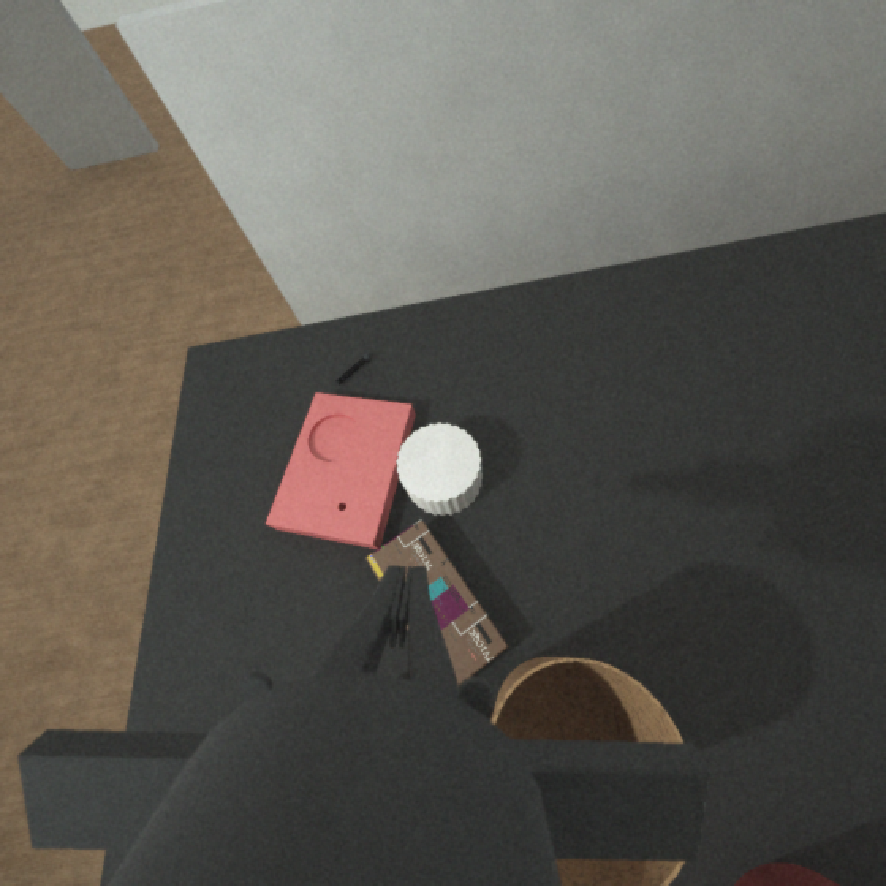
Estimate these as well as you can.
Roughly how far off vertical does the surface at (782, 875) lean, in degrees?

5 deg

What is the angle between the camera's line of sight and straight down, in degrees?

26 deg

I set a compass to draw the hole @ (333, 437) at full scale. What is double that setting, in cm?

4 centimeters

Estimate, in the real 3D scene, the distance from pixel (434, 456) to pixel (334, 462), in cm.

7 centimeters

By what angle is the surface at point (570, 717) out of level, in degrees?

0 deg

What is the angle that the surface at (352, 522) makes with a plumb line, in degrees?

90 deg

